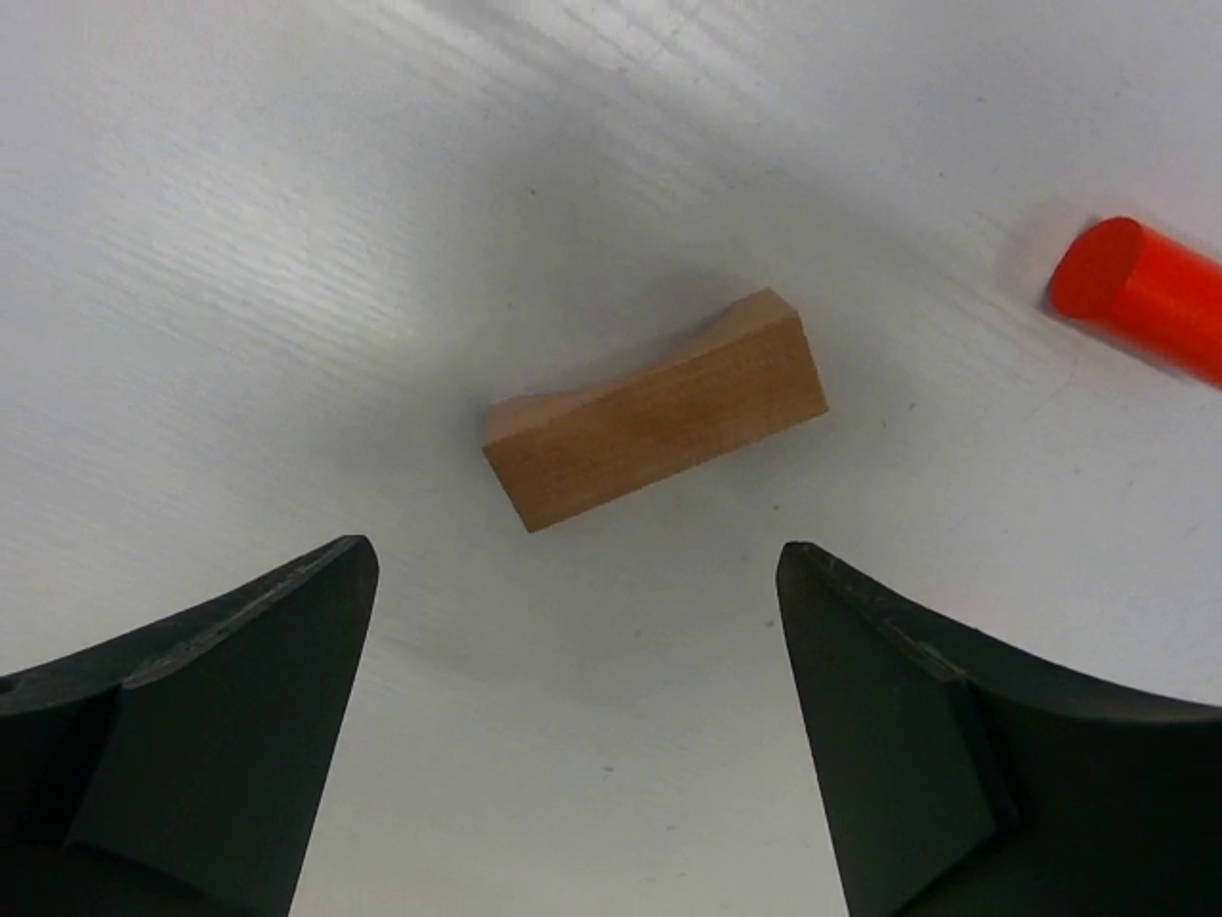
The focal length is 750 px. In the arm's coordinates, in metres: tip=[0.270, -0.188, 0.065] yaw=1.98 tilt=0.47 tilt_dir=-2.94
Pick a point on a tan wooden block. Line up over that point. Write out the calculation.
Tan wooden block: pixel (566, 453)
Where the gripper would land: (569, 503)
Offset right in the image ≈ 0.000 m
Offset up in the image ≈ 0.012 m
Image right, in the arm's axes = (cos(yaw), sin(yaw)) = (cos(1.98), sin(1.98)) = (-0.398, 0.917)
Image up, in the arm's axes = (-sin(yaw), cos(yaw)) = (-0.917, -0.398)
Move = offset right × image right + offset up × image up = 0.000 × (-0.398, 0.917) + 0.012 × (-0.917, -0.398) = (-0.011, -0.005) m
New position = tip + move = (0.270, -0.188) + (-0.011, -0.005) = (0.259, -0.193) m
Length of the move = √((-0.011)² + (-0.005)²) = 0.012 m
Already lined up (within 0.02 m)? 0.012 < 0.02, so yes
